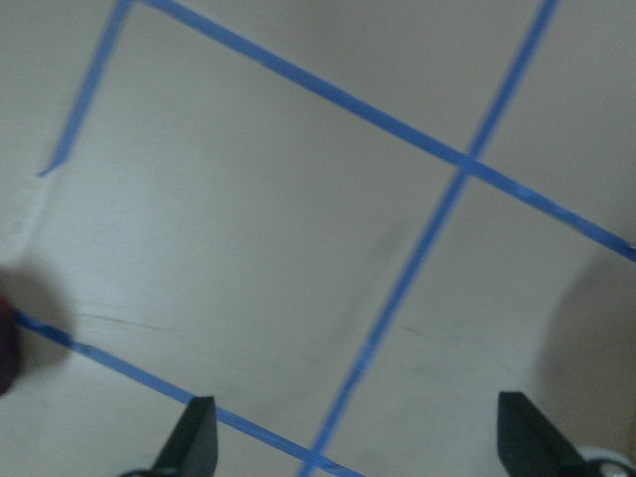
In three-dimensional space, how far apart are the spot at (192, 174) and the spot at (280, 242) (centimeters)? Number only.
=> 7.5
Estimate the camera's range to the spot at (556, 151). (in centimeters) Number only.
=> 31.0
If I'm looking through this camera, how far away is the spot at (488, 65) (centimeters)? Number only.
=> 29.8
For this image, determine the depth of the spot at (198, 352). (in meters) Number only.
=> 0.325
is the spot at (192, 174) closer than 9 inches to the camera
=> nope
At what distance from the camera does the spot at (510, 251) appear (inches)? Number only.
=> 12.6
